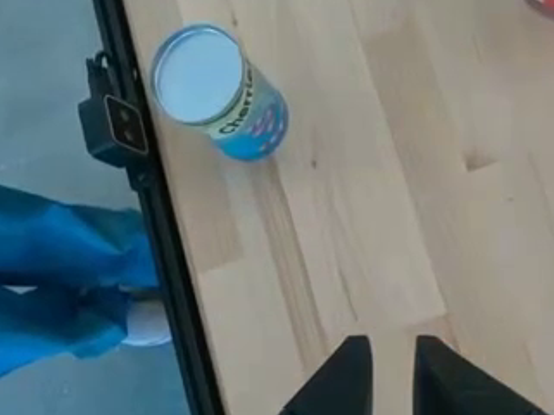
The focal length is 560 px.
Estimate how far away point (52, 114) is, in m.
1.50
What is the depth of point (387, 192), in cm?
43.4
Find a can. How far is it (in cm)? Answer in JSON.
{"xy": [216, 95], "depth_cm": 36.3}
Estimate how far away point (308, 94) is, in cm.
45.4
